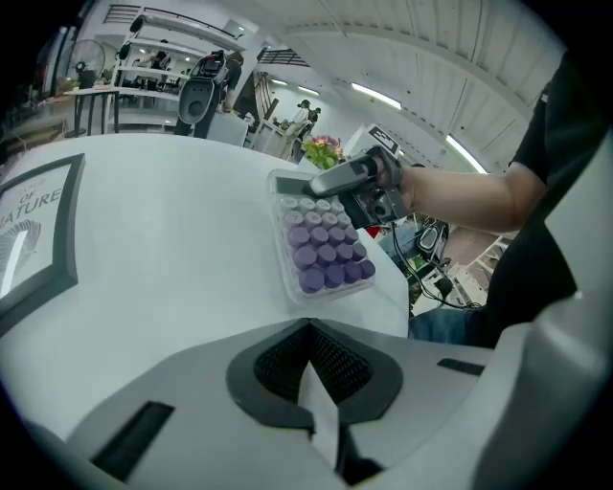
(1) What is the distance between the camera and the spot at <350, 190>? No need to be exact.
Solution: 22 centimetres
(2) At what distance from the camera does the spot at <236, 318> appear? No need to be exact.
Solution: 11 centimetres
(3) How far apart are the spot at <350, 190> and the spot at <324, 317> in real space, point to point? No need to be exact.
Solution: 19 centimetres
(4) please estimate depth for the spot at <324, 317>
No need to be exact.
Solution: 16 centimetres
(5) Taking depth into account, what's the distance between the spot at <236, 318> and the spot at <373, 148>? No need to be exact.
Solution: 27 centimetres
